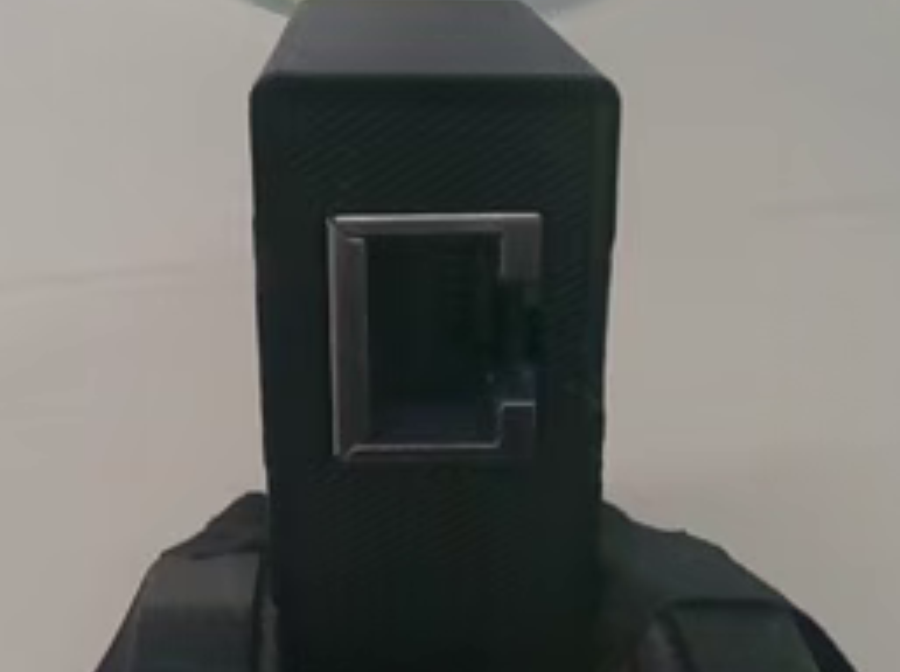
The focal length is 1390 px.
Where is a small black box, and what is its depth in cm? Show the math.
Pixel: (435, 145)
Edge pixels: (267, 472), (600, 472)
Size in the image = 600 - 267 = 333 px
True size ≈ 2.0 cm
Distance = focal length * true size / size in the image = 1390 * 2.0 / 333 = 8.3 cm
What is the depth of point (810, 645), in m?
0.07
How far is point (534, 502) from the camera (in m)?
0.08
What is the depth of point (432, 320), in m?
0.08
